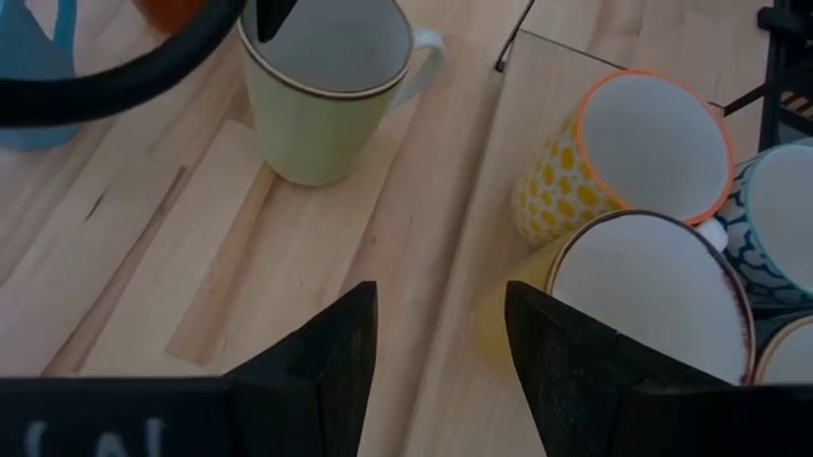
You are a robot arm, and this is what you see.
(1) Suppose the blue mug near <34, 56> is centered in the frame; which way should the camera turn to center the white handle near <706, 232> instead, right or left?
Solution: Right
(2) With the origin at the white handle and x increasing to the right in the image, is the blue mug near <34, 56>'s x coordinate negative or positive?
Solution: Negative
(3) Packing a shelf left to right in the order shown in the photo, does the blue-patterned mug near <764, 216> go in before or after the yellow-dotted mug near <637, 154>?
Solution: After
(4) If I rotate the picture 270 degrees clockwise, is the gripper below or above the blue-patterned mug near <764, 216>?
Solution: Below
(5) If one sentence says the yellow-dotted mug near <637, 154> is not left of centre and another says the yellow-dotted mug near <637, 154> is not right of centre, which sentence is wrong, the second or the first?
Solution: The second
